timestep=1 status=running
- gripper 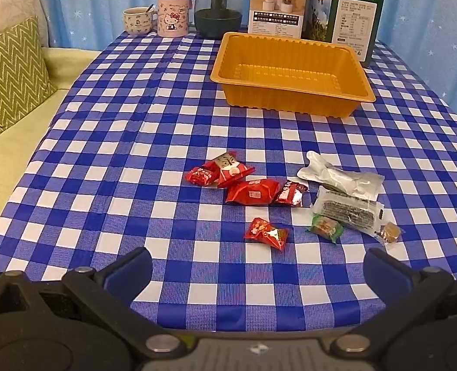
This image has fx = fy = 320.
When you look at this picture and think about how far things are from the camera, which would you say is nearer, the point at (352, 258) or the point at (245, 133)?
The point at (352, 258), it seems.

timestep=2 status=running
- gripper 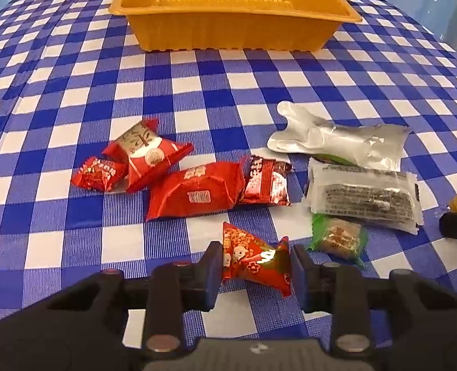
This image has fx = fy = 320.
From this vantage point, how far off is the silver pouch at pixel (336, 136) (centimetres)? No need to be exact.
Around 24 centimeters.

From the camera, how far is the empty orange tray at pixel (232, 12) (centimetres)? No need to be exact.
I'd say 29 centimeters.

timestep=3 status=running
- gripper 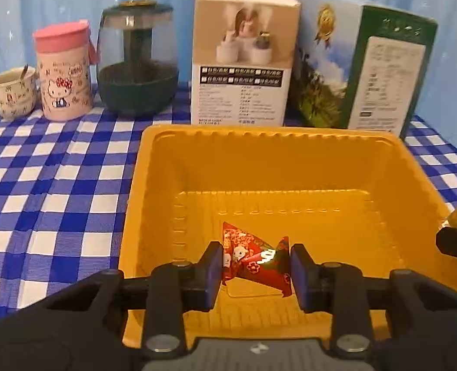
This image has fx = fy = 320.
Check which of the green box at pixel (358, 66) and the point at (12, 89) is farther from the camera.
It would be the point at (12, 89).

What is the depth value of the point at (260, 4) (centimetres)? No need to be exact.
It's about 35 centimeters away.

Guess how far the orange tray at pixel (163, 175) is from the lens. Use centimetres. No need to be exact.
Maybe 30 centimeters.

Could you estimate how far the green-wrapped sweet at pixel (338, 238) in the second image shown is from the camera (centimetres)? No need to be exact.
The camera is 19 centimeters from the green-wrapped sweet at pixel (338, 238) in the second image shown.

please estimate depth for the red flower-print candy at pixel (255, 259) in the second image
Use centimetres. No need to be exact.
Roughly 15 centimeters.

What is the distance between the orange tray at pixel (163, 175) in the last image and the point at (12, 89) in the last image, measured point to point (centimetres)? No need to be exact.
Around 33 centimeters.

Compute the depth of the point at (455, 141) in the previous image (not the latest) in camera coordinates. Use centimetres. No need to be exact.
I'd estimate 28 centimeters.

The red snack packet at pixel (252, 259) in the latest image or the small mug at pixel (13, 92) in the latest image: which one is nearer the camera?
That would be the red snack packet.

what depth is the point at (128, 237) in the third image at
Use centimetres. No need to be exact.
Close to 21 centimeters.

